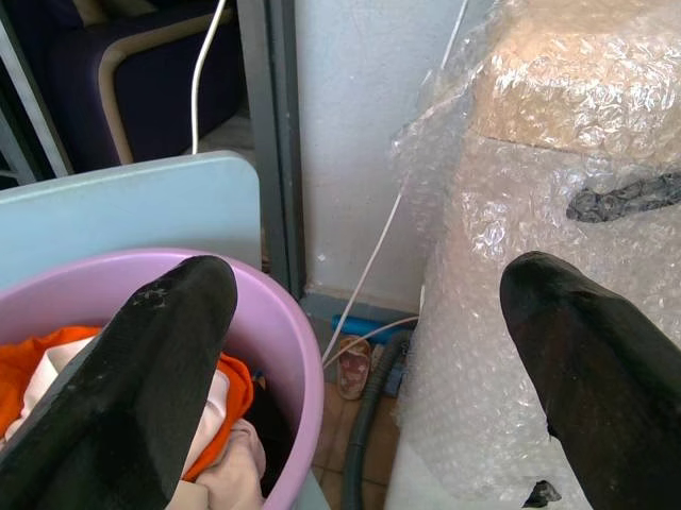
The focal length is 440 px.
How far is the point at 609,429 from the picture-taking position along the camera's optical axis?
0.219ft

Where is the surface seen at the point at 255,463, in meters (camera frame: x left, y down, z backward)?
(0.072, 0.174, -0.356)

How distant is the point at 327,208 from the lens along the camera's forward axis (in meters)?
0.953

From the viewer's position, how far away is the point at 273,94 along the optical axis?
802 millimetres

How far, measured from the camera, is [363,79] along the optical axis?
0.787 meters

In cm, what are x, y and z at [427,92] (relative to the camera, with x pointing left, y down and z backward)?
(-4.9, -9.3, -24.9)

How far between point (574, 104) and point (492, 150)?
0.041 m

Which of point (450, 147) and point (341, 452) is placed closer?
point (450, 147)

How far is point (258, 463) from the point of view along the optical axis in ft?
1.180

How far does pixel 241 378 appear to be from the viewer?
0.404 metres

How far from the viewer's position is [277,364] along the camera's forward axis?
41.9 cm

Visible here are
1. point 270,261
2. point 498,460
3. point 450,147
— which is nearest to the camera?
point 450,147

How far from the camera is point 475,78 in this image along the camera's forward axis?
0.709ft

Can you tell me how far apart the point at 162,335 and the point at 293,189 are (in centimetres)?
86.0

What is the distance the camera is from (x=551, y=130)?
0.667ft

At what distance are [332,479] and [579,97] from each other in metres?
0.851

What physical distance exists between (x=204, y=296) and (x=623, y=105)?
19.6cm

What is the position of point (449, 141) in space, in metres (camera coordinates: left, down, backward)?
(-0.059, -0.062, -0.239)

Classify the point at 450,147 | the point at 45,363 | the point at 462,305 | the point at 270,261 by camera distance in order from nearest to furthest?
the point at 450,147 < the point at 462,305 < the point at 45,363 < the point at 270,261

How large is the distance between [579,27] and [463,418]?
25.3cm

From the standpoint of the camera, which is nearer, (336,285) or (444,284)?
(444,284)

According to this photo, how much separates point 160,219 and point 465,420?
0.365 meters

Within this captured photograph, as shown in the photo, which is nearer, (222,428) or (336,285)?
(222,428)
